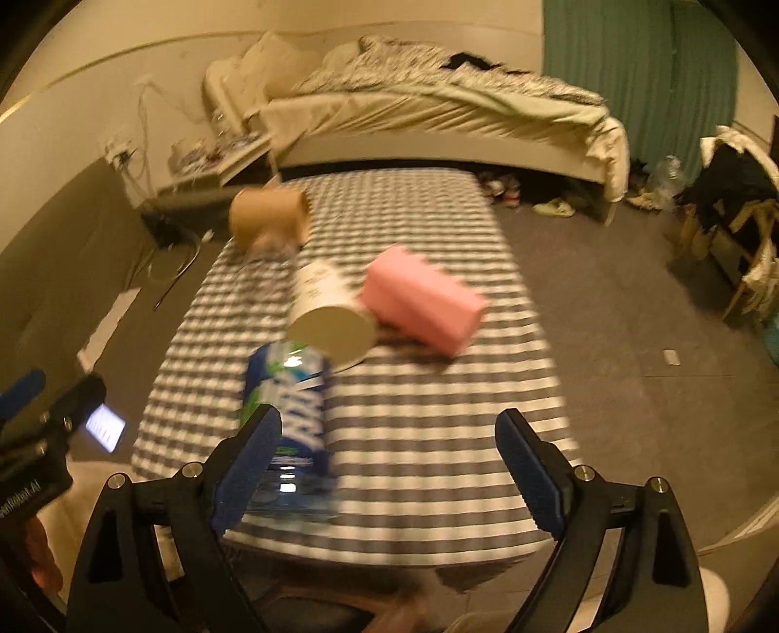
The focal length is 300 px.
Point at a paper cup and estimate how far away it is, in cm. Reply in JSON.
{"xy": [328, 319], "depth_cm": 21.6}
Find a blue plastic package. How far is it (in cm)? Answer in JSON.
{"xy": [287, 374], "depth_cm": 18.6}
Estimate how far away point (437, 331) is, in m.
0.23
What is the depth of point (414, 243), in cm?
36.0
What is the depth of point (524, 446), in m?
0.09
